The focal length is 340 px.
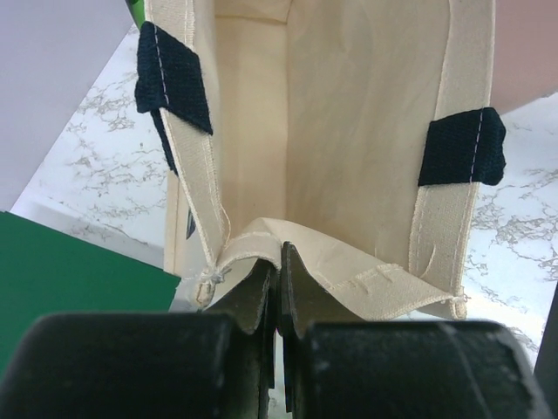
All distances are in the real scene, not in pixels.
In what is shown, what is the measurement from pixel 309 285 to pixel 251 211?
25.6 centimetres

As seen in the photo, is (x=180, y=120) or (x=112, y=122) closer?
(x=180, y=120)

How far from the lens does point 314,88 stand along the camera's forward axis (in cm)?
31.0

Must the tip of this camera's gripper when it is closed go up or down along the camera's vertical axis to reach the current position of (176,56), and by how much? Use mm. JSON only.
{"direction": "up", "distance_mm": 77}

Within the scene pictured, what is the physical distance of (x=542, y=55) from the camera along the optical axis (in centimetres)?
37.4

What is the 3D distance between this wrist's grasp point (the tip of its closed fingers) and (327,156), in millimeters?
144

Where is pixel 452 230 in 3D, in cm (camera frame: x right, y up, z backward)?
(7.3, -0.9, -14.8)

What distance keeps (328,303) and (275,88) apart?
0.322 meters

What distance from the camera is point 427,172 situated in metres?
0.166

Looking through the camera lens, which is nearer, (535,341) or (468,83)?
(468,83)

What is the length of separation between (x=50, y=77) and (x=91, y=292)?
0.364 m

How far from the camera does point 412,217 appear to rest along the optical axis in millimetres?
171

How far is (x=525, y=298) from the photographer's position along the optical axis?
0.314 m

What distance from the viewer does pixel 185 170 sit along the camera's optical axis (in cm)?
12.5

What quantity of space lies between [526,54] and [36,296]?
0.628 m

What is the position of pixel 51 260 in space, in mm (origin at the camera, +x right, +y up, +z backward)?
(-285, -61, -415)

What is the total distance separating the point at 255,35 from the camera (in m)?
0.371

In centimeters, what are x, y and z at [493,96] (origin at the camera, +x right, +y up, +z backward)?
(23.3, 12.6, -37.5)

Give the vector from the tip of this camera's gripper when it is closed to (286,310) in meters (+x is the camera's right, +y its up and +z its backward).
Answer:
(0.002, -0.005, 0.069)

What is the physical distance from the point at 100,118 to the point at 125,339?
61.3 cm

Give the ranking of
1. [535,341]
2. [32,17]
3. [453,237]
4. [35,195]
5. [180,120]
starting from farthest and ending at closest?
[35,195] → [32,17] → [535,341] → [453,237] → [180,120]

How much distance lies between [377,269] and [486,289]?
0.734 feet

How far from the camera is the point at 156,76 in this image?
11.9 centimetres

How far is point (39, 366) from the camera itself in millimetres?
32

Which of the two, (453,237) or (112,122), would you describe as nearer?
(453,237)

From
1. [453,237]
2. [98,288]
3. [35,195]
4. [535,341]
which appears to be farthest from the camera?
[35,195]

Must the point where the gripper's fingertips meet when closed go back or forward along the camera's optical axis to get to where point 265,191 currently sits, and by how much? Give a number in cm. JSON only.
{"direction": "forward", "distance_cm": 19.9}
